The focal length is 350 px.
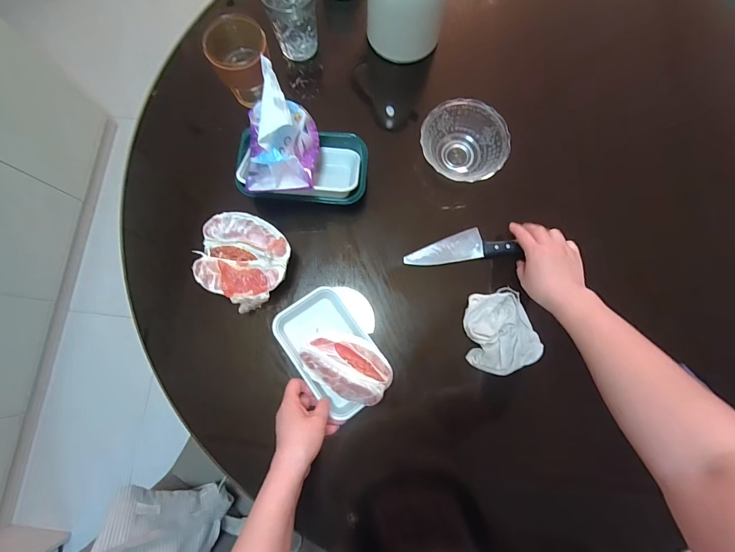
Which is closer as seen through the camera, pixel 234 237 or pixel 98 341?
pixel 234 237

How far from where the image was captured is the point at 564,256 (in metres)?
0.463

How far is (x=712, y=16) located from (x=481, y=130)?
497mm

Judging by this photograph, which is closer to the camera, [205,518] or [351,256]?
[351,256]

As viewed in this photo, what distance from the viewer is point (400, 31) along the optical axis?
0.591m

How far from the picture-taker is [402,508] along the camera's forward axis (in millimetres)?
523

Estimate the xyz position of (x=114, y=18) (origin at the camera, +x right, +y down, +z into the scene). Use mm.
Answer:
(-1215, -1235, 1671)

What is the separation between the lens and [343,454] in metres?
0.727

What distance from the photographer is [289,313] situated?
508mm

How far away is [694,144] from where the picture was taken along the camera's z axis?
0.659m

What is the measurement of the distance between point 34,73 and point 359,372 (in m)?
1.510

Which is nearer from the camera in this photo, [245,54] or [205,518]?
[245,54]

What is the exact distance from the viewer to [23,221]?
1.200 metres

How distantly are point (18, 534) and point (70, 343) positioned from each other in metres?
0.595

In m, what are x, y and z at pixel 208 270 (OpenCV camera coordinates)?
(-0.222, -0.008, 0.484)

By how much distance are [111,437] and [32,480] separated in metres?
0.238

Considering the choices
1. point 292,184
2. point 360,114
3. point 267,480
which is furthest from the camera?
point 360,114

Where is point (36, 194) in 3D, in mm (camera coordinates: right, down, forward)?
(-1132, -278, 1190)

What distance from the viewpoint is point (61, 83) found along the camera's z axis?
124.1 cm

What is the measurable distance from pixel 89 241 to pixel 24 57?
61.0 centimetres

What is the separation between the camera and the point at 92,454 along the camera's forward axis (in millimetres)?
1325

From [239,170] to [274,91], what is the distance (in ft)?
0.437

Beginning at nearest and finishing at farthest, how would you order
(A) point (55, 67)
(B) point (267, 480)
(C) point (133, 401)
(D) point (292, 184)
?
(B) point (267, 480)
(D) point (292, 184)
(A) point (55, 67)
(C) point (133, 401)
